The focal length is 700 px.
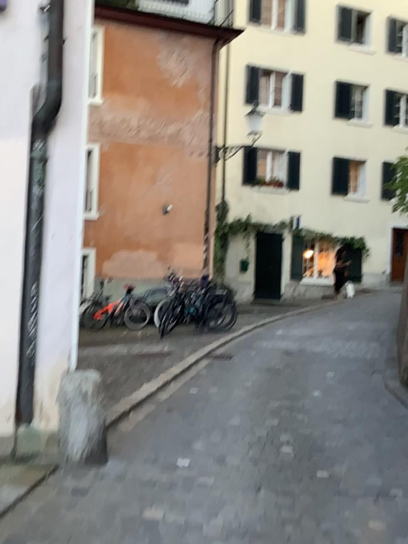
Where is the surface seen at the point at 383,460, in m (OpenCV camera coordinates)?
(1.19, 1.25, 4.73)

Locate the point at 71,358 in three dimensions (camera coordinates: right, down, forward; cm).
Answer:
(-82, 54, 431)

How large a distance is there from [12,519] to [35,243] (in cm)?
163

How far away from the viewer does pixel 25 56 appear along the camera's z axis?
13.5 feet

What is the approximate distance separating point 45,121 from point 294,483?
262 centimetres

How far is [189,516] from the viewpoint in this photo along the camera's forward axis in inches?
139

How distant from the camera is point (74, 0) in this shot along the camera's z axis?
4317 millimetres

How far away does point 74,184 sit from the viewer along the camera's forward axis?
429 centimetres

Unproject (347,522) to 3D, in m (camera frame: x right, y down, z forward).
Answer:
(0.73, 1.28, 3.62)

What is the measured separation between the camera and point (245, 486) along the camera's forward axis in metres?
4.05

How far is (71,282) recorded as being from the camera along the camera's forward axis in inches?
168

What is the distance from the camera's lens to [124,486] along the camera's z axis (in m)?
3.88

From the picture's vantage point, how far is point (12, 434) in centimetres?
403

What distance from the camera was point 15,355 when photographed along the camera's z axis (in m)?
4.06
